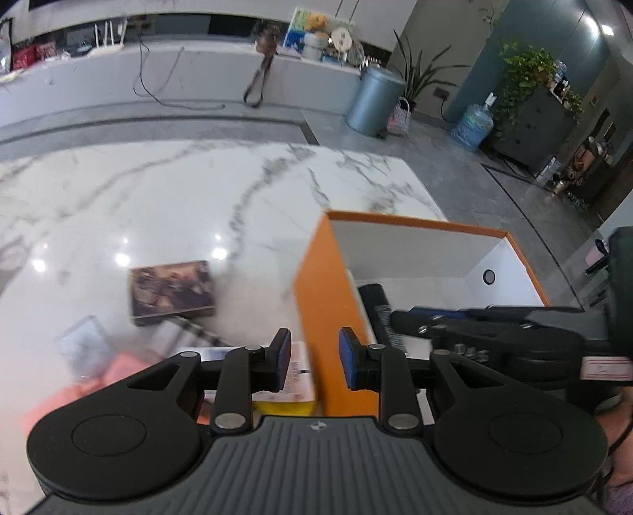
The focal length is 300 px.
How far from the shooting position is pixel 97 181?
338 millimetres

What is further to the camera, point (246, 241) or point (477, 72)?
point (477, 72)

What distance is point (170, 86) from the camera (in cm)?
120.8

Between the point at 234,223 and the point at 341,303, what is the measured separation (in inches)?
8.21

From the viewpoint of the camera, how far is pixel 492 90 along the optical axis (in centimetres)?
196.7

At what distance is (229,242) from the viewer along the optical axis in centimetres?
35.0

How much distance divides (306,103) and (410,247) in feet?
5.174

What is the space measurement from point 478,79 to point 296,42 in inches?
62.67

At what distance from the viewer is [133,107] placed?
3.809ft

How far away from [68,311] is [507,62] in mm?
2981

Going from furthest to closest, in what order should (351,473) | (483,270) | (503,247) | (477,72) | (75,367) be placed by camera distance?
(477,72)
(483,270)
(503,247)
(75,367)
(351,473)

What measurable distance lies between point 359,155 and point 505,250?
0.354 m

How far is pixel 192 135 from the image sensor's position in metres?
1.149

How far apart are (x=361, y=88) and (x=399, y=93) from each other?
22.7 cm

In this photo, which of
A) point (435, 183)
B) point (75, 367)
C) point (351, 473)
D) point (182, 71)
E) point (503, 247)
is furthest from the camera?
point (435, 183)

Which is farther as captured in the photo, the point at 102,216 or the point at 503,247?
the point at 503,247

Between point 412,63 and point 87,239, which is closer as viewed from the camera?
point 87,239

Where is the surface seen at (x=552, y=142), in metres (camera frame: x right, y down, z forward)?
(2.586, -1.355, 2.281)

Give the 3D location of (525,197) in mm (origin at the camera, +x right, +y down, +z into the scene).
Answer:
(1864, -607, 2121)

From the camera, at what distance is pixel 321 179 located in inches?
19.19

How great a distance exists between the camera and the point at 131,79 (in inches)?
42.15

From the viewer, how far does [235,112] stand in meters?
1.363

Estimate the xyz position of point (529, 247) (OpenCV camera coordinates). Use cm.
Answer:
(136.1, -11.5, 154.2)
